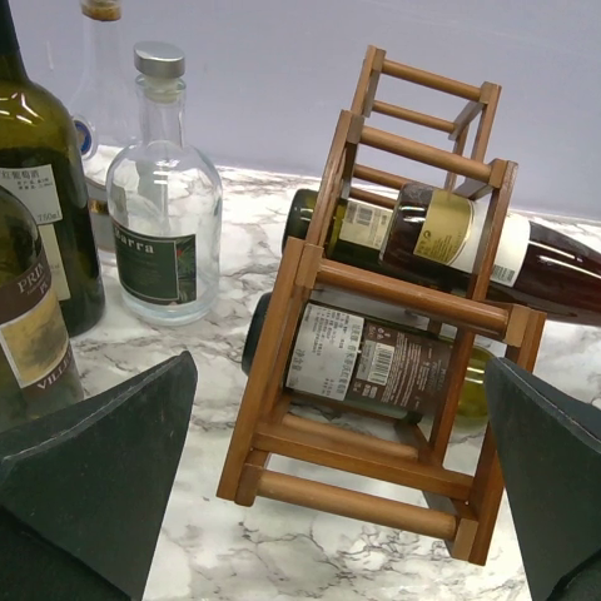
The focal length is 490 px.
To grasp the wine rack at 463,501, the jaws have to slide right.
Relative to the jaws, the side-to-side position of the white label at 329,332 is 0.6 inches left.
The distance from the fingertips to the wine bottle at 15,366 is 9.7 inches.
Along the gripper's pointing direction, the white label at 329,332 lies ahead of the fingertips by 5.5 inches.
